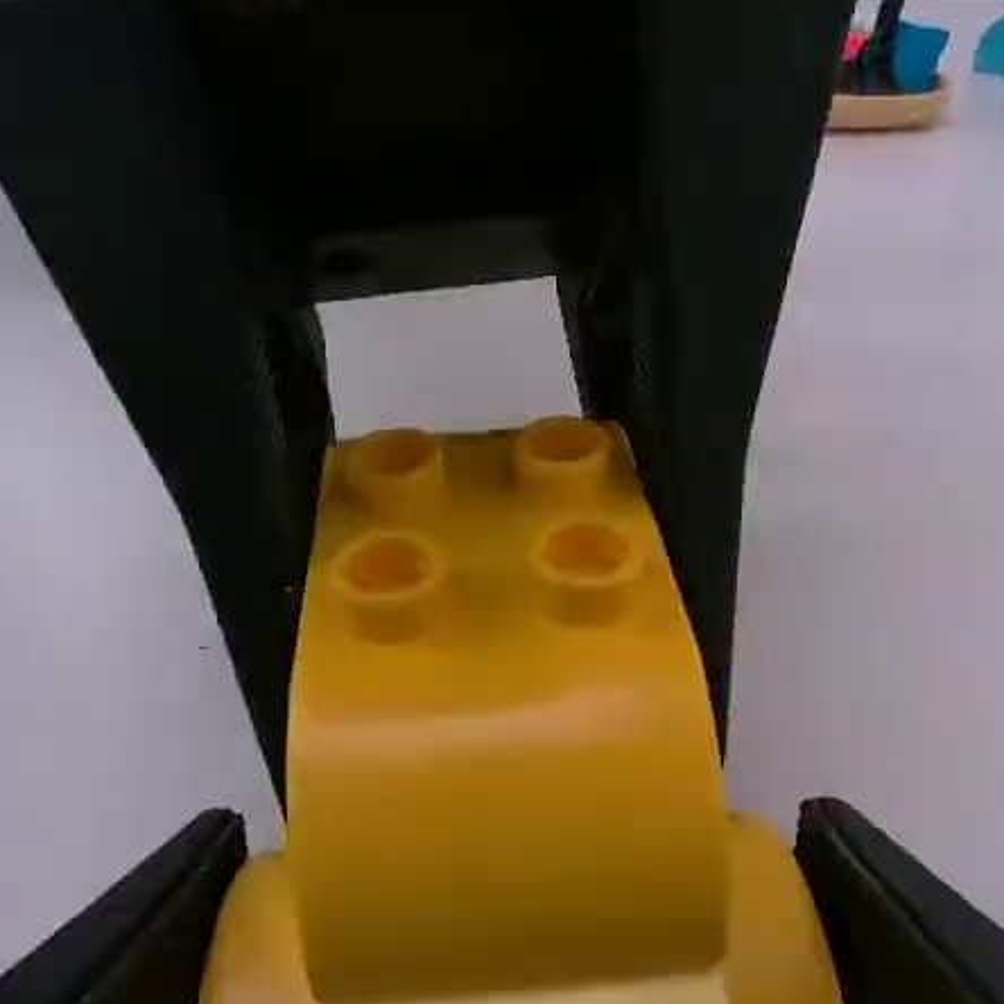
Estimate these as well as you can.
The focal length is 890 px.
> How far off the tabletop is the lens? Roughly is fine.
4 inches
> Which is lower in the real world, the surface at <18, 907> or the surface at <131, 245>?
The surface at <18, 907>
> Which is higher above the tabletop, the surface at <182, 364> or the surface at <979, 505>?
The surface at <182, 364>
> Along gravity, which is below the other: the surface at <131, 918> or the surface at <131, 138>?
The surface at <131, 918>
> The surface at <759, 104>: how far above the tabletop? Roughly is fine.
4 inches
